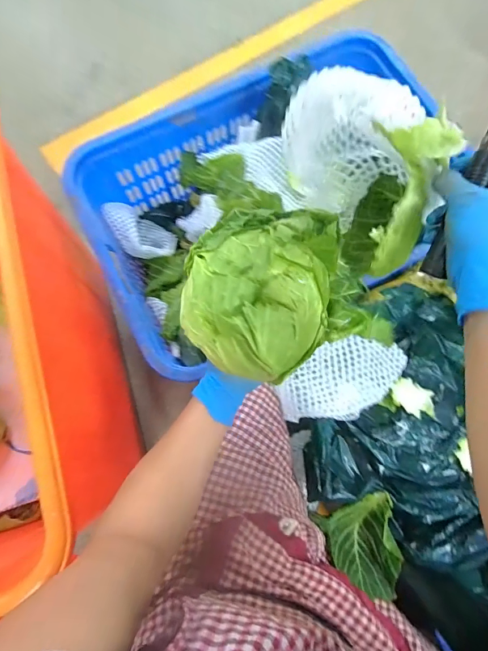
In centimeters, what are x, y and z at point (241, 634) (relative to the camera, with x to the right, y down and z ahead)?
(-0.2, 20.2, 22.4)

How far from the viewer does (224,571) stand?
1.360ft

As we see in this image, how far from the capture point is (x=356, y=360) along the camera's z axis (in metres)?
0.559

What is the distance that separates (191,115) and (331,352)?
1.967 feet

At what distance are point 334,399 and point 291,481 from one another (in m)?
0.138

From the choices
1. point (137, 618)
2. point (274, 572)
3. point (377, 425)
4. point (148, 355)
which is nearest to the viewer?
point (137, 618)

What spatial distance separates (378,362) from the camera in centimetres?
56.4

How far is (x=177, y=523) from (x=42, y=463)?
0.617 ft

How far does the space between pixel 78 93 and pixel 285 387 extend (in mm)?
1306

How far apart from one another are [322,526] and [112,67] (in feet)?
5.547

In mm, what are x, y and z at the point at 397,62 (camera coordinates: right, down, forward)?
(359, -609, 863)

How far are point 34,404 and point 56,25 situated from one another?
158.3 cm

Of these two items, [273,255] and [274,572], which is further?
[274,572]

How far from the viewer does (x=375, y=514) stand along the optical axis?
58.2cm

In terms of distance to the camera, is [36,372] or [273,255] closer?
[273,255]

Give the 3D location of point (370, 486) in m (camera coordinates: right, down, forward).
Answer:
(0.203, 0.257, 0.554)

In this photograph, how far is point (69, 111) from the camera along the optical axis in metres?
1.315

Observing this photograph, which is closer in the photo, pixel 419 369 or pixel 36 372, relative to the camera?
pixel 36 372

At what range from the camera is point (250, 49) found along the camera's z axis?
1363 mm

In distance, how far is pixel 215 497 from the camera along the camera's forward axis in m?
0.466

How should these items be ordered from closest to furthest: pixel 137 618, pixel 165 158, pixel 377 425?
pixel 137 618, pixel 377 425, pixel 165 158

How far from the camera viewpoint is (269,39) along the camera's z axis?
4.466 ft

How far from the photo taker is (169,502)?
35.2cm
